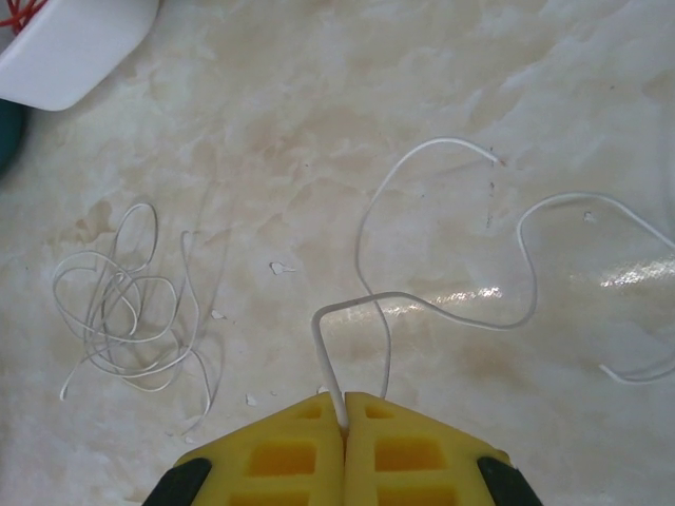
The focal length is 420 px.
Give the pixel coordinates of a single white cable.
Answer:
[442, 312]

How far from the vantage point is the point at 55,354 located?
0.312m

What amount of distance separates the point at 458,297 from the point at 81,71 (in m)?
0.282

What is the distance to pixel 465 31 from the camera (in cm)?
19.8

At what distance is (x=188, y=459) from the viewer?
64 mm

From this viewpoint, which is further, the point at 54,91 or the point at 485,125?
the point at 54,91

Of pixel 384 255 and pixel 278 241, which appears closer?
pixel 384 255

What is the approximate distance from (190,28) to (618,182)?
26.4 centimetres

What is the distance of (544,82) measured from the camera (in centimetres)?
18.3

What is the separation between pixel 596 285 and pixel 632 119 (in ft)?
0.228

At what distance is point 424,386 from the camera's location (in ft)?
0.650

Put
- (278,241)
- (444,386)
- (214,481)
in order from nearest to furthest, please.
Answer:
(214,481) < (444,386) < (278,241)

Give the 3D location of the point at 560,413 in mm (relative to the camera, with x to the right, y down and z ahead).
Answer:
(94, 66, 174)

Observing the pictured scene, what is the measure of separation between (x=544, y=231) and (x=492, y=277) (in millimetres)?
30

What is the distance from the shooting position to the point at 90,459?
29.1 cm

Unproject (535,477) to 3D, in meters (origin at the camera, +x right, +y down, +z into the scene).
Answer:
(0.085, 0.095, 0.177)

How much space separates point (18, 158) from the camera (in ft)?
1.124

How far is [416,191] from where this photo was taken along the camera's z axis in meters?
0.204
